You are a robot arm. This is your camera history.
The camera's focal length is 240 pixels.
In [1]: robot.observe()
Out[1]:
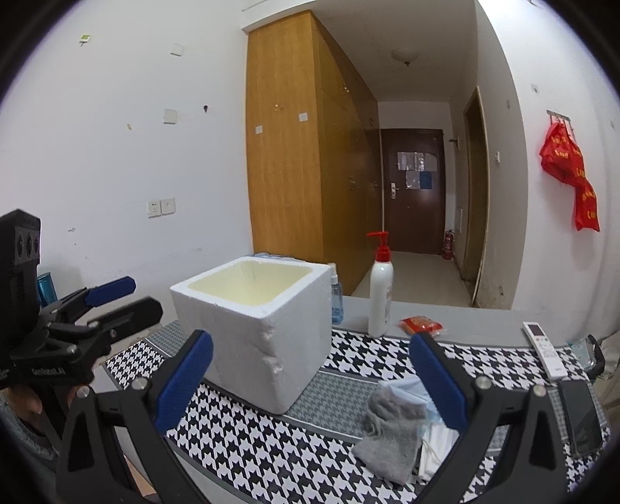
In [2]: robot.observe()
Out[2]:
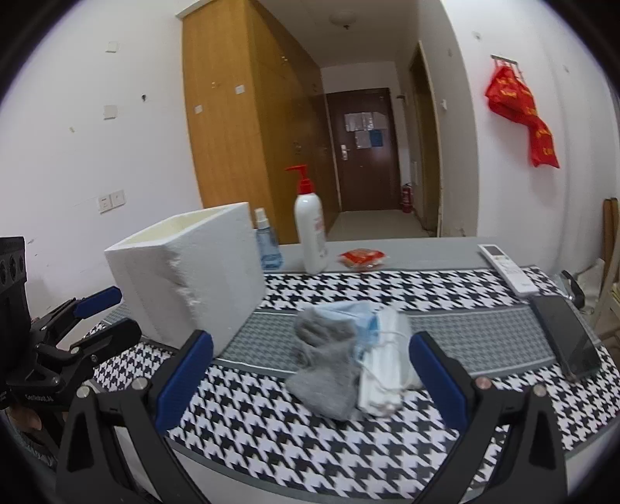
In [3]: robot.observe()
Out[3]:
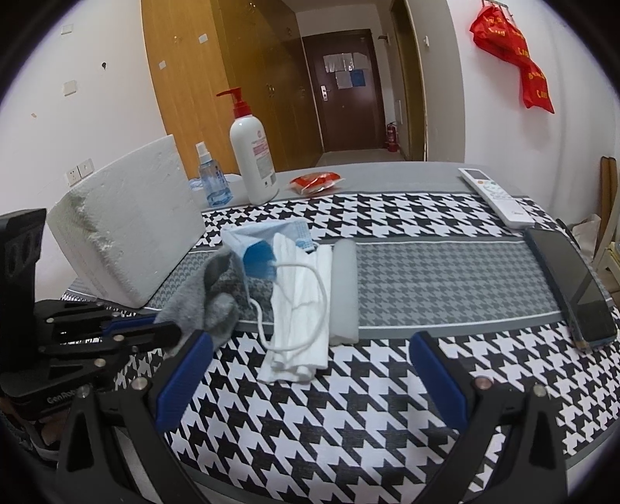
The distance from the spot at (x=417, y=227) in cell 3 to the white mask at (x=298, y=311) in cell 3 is 0.2 metres.
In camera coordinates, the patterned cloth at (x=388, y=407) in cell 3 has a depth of 0.1 metres.
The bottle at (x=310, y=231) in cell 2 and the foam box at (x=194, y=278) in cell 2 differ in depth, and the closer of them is the foam box.
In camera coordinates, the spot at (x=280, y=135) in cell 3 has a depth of 1.9 metres.
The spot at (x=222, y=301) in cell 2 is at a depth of 0.3 metres.
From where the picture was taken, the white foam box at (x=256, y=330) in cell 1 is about 0.2 metres away.
